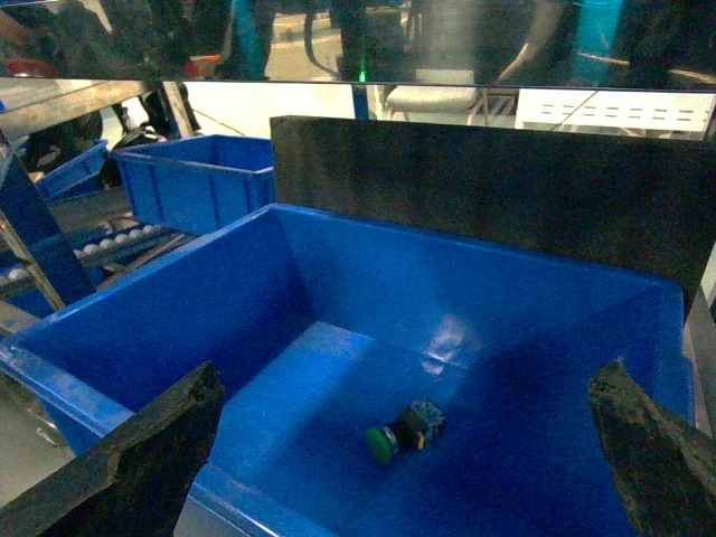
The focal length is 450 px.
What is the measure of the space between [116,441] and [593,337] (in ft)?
1.45

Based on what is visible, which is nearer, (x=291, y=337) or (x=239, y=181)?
(x=291, y=337)

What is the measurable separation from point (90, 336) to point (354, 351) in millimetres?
291

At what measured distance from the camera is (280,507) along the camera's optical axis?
0.22m

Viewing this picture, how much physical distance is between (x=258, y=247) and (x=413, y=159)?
22.4cm

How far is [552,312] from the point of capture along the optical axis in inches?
17.42

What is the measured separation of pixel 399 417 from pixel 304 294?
243mm

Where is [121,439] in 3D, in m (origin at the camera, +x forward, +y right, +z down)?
(0.074, -0.040, 0.026)

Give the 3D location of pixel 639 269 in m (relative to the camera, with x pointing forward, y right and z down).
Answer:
(0.400, 0.247, -0.010)

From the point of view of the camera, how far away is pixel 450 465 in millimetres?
423

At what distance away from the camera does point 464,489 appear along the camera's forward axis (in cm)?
40.2

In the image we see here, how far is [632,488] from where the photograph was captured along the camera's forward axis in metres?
0.08

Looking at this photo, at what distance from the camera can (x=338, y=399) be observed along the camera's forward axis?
50.6 cm

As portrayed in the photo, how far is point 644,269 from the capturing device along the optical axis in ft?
1.31

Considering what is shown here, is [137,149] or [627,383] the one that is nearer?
[627,383]

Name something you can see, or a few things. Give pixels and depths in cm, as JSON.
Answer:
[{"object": "green button", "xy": [402, 427], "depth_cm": 43.5}]

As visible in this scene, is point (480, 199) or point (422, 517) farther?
point (480, 199)

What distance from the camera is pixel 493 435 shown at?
0.45 m
